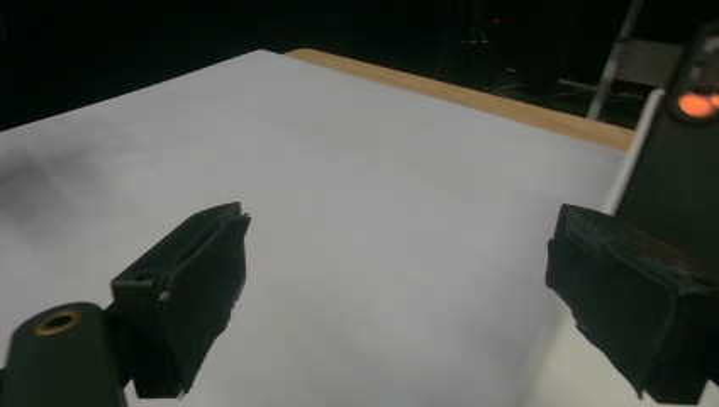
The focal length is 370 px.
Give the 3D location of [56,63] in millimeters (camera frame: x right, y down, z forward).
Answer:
(-820, -380, 994)

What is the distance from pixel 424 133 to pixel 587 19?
1460mm

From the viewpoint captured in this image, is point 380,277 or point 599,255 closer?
point 599,255

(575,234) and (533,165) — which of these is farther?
(533,165)

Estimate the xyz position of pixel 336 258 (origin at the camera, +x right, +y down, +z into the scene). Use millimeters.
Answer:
(-15, 40, 263)

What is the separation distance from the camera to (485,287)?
0.239 m

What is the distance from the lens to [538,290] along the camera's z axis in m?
0.234

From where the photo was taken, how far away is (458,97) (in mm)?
510

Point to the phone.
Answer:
[679, 161]

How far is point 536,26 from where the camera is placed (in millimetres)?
1658

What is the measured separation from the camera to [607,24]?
55.23 inches

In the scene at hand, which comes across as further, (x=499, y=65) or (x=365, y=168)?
(x=499, y=65)

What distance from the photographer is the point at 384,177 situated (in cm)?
33.9

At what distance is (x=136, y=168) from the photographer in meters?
0.365

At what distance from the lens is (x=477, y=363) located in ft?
0.656

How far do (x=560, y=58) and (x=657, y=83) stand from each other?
0.349 meters

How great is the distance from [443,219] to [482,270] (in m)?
0.056

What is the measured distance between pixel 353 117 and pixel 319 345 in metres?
0.286
